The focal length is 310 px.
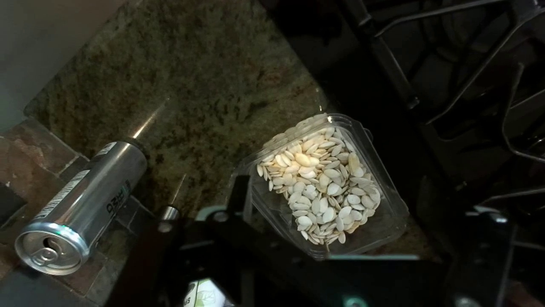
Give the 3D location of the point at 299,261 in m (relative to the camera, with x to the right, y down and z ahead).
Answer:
(0.007, 0.029, 0.086)

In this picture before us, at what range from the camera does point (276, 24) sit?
12.47 inches

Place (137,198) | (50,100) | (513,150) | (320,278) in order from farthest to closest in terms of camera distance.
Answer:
(137,198) → (50,100) → (513,150) → (320,278)

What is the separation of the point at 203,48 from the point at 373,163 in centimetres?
22.0

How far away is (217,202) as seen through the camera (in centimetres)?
43.7

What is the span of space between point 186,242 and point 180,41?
277 millimetres

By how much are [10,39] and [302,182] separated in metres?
0.38

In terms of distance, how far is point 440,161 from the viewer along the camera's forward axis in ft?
1.15

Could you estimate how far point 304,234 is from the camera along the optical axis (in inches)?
15.62

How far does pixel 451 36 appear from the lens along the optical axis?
11.01 inches

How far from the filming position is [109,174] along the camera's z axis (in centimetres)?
33.9

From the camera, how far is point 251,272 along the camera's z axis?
0.09m

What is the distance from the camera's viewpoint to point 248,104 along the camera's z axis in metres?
0.36

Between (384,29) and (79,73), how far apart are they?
0.33 meters

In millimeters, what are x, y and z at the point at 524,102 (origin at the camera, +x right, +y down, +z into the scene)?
(247, -51, 310)

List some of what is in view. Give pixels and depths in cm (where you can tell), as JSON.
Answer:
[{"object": "silver can", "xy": [85, 205], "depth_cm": 29.6}, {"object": "clear plastic container", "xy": [385, 223]}]

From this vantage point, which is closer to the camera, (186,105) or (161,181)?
(186,105)

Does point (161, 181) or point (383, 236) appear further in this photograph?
point (161, 181)
